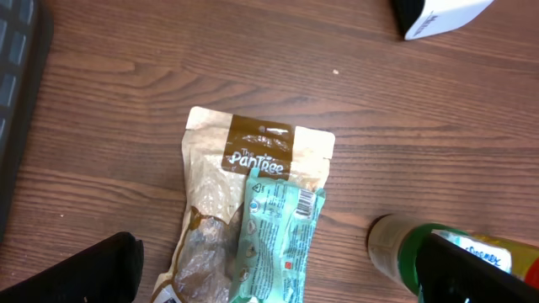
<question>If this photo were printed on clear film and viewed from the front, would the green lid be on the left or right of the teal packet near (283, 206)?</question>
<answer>Right</answer>
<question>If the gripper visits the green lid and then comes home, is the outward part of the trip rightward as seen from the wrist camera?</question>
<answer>Yes</answer>
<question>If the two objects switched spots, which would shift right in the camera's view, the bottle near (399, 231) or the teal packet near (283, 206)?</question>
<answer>The teal packet</answer>
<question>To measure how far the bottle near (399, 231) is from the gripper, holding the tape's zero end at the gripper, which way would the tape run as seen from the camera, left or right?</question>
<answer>Right</answer>
